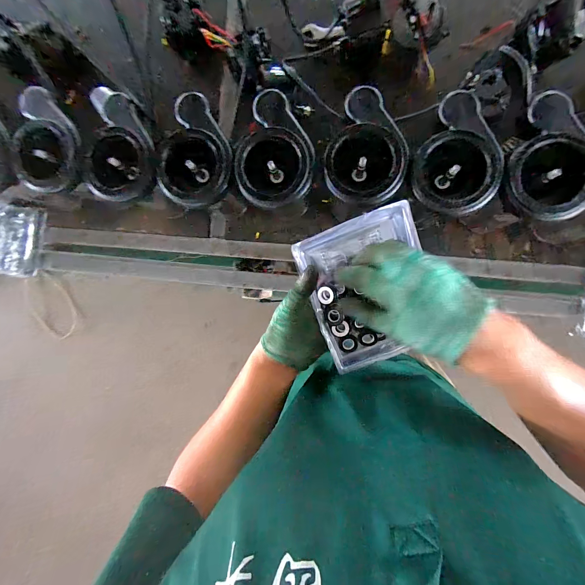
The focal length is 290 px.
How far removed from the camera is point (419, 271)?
26.2 cm

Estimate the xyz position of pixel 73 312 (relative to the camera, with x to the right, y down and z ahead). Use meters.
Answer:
(-1.239, 0.115, 1.617)

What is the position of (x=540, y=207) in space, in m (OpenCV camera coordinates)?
(0.357, -0.123, 0.410)

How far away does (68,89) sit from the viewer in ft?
2.077

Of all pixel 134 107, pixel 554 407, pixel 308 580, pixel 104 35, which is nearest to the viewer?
pixel 308 580

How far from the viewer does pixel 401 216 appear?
13.37 inches

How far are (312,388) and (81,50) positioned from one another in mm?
856

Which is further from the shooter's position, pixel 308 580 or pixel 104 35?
pixel 104 35

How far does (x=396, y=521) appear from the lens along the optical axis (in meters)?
0.184

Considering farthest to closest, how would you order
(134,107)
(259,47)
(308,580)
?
(259,47), (134,107), (308,580)

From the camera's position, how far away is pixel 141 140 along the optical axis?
17.85 inches

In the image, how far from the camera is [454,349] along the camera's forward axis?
0.819 feet

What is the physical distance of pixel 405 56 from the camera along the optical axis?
545 millimetres

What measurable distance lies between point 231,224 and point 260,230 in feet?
0.216

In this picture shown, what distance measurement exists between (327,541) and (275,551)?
0.034 meters

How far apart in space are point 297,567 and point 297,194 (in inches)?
16.26

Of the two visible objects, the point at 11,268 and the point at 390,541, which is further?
the point at 11,268

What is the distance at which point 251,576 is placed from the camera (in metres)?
0.175

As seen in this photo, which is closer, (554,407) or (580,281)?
(554,407)

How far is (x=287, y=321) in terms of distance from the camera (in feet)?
1.088

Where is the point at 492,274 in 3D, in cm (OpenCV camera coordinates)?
(38.2, -3.5, 54.4)

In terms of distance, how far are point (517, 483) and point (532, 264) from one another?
0.470 meters

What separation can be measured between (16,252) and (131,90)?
481 mm
